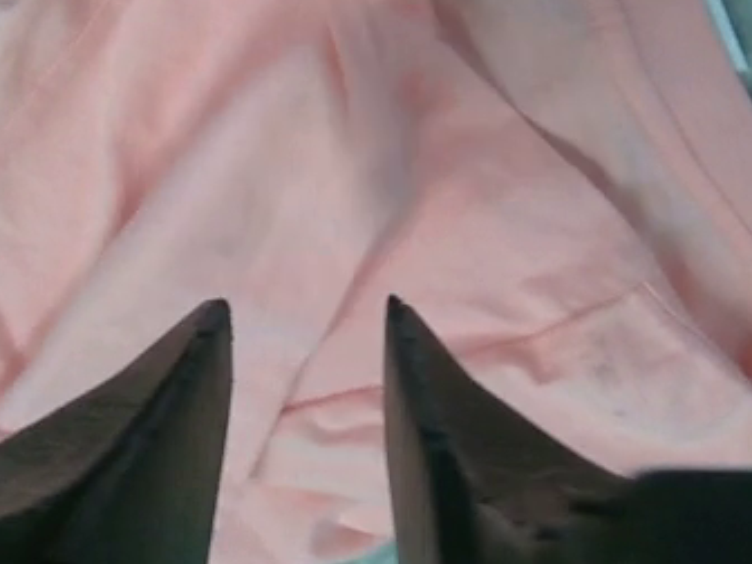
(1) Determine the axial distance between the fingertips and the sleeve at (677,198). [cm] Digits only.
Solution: 8
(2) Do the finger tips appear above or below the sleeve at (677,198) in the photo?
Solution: below
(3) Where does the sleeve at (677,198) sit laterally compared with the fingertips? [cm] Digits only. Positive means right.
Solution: 10
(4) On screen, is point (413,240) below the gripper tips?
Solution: no
